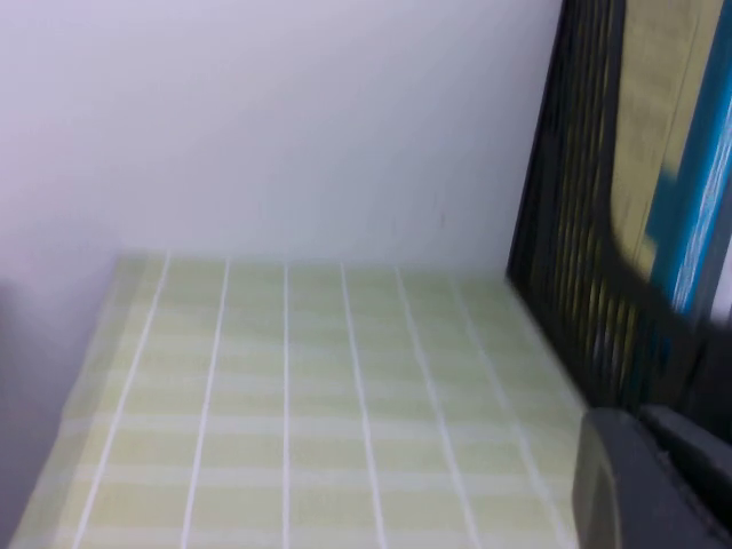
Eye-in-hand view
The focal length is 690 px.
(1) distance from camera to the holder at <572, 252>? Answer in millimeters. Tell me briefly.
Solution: From the viewpoint of this photo, the holder at <572, 252> is 518 mm away.
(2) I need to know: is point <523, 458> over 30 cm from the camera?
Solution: yes
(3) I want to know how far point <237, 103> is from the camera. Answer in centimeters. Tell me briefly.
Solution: Seen from the camera, point <237, 103> lies at a depth of 55.0 cm.
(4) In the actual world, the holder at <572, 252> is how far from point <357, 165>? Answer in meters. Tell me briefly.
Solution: Point <357, 165> lies at a distance from the holder at <572, 252> of about 0.191 m.
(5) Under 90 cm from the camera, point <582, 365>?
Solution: yes
